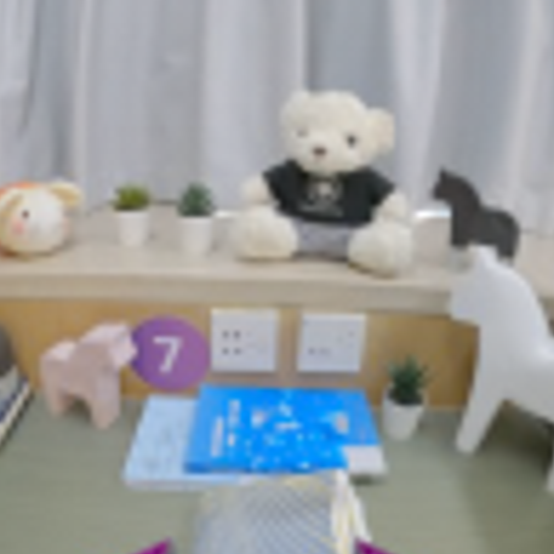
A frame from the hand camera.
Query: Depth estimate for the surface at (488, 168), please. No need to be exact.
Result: ~103 cm
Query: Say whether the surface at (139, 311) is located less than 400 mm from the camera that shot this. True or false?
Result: false
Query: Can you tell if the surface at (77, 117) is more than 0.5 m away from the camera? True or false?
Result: true
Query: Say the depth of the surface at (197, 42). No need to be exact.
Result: ~98 cm
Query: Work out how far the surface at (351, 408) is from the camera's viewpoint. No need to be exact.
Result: ~67 cm
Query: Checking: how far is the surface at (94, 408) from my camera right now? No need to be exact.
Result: ~62 cm
